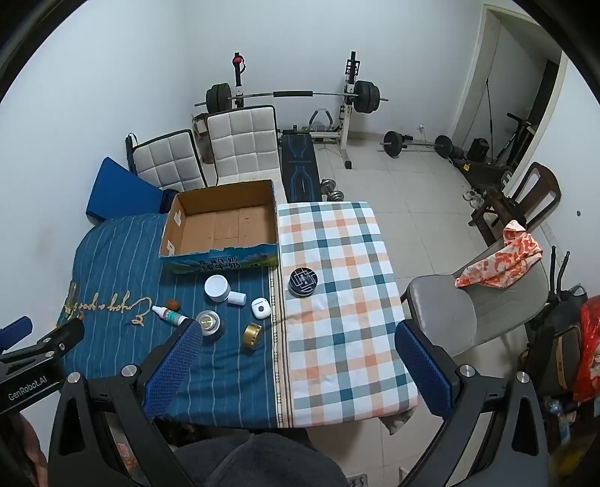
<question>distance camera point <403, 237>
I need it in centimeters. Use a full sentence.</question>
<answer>In this image, the depth of point <403, 237> is roughly 160.1 cm.</answer>
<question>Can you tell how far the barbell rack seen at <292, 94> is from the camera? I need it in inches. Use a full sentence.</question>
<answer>From the lens, the barbell rack seen at <292, 94> is about 62.0 in away.</answer>
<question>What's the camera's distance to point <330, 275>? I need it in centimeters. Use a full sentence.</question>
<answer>Looking through the camera, point <330, 275> is about 63.0 cm away.</answer>
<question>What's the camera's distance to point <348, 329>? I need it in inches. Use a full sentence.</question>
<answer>Point <348, 329> lies at roughly 21.6 in from the camera.</answer>
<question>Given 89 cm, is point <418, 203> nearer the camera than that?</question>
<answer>No</answer>
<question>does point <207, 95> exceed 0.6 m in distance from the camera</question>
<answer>Yes</answer>
